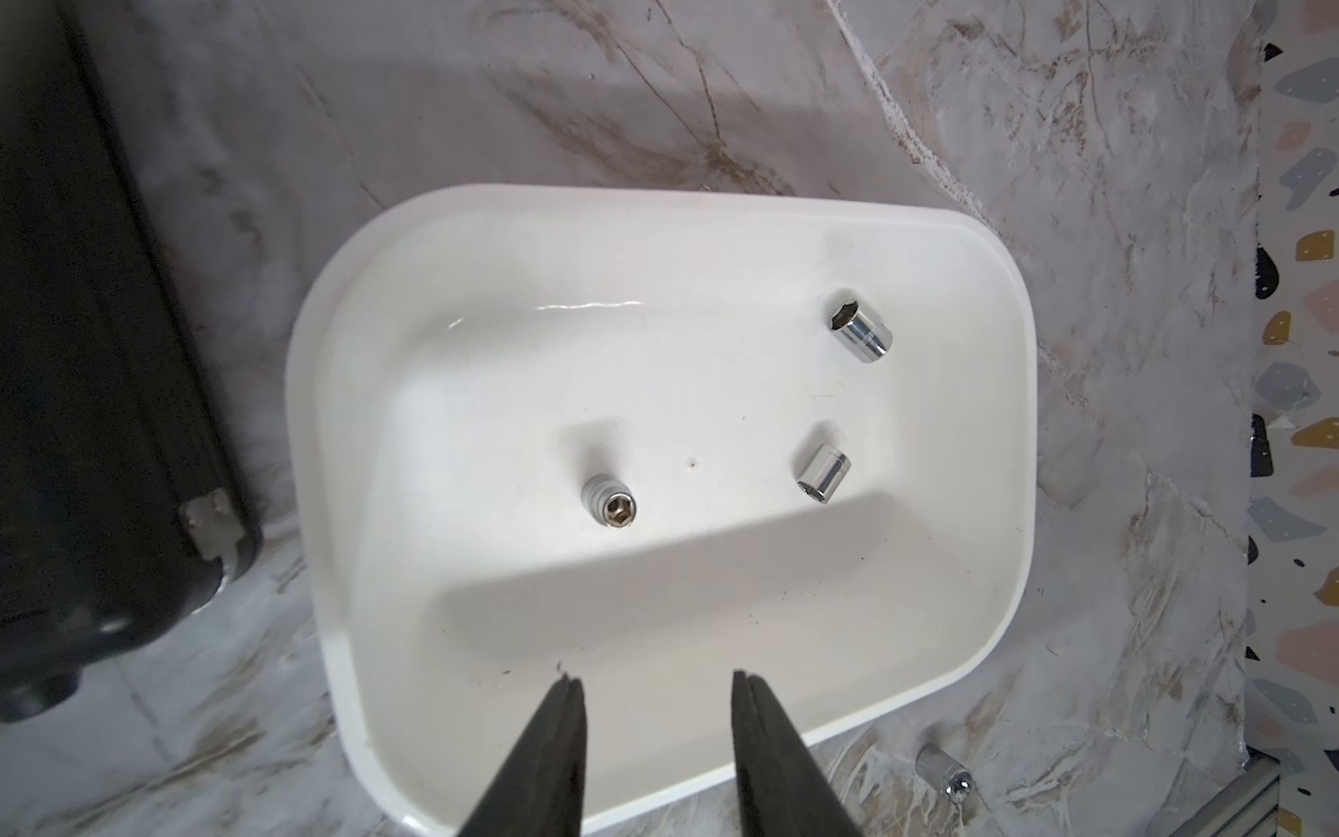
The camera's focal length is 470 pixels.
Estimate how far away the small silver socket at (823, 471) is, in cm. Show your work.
True span ≈ 2.4 cm
Edges: (808, 495), (838, 450)
Span in the image = sqrt((838 - 808)^2 + (495 - 450)^2) = 54 px
Distance = focal length * true span / span in the image = 470 * 2.4 / 54 = 20.9 cm
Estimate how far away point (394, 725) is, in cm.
12.6
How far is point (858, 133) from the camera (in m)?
0.22
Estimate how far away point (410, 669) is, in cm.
14.9
